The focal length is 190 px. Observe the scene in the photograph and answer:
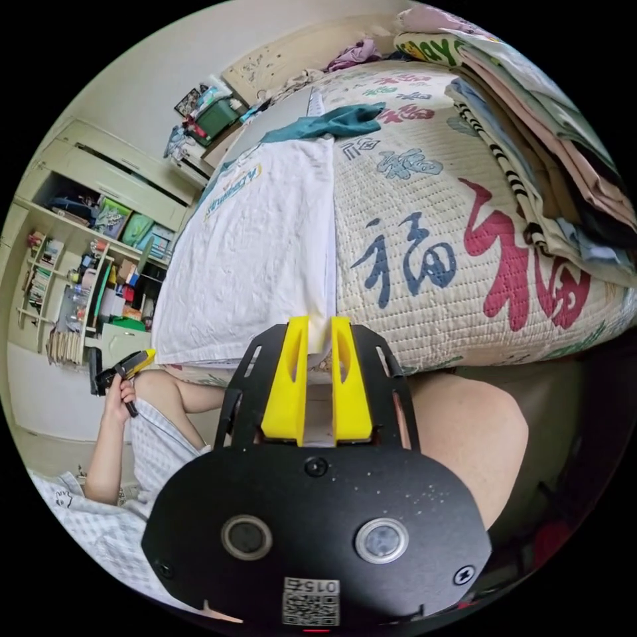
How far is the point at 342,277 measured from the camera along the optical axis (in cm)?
20.1

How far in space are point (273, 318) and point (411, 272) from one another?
154 mm

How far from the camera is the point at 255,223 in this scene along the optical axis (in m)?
0.28

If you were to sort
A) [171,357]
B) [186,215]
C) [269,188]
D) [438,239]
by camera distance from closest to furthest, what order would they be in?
[438,239] → [269,188] → [171,357] → [186,215]

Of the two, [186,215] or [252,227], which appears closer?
[252,227]

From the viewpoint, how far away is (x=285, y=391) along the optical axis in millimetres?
73

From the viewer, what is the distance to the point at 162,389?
0.40m

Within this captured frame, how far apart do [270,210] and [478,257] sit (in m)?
0.29

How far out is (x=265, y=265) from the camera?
0.766 feet

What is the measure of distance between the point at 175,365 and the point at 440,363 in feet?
1.83

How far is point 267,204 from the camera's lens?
281mm

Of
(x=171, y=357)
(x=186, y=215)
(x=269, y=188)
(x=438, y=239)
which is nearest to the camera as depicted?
(x=438, y=239)

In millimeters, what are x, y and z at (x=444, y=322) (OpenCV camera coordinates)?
(120, -1, 158)

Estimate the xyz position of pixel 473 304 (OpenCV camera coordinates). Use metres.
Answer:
(0.144, -0.018, 0.141)

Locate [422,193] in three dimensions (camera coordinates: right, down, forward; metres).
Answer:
(0.122, -0.155, 0.172)

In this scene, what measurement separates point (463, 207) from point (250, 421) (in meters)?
0.26

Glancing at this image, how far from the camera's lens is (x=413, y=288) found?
0.541 feet

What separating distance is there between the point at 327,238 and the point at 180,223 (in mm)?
2834

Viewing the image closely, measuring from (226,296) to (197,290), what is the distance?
12.0 centimetres

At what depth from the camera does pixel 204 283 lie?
0.31 m

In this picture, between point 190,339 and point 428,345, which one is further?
point 190,339

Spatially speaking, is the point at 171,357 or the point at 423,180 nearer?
the point at 423,180

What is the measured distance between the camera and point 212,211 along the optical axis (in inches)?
16.32
